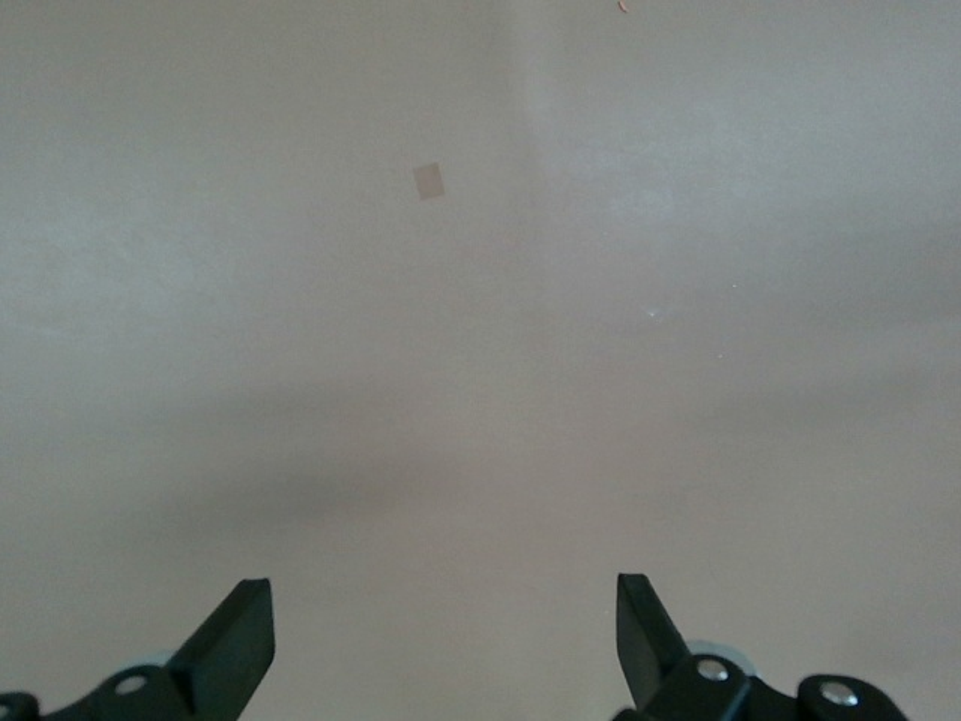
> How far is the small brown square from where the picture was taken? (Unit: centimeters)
53.6 cm
